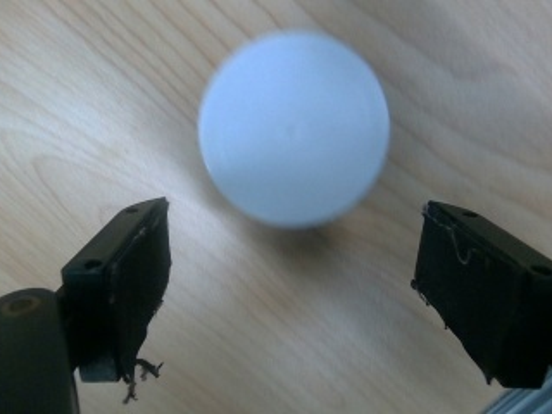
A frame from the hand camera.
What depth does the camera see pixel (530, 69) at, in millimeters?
129
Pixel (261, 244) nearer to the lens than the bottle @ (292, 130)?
Nope.
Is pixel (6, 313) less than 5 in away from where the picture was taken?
Yep.
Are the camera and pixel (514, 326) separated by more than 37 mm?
Yep.
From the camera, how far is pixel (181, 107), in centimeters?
12.9
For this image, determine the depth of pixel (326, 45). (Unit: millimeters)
74
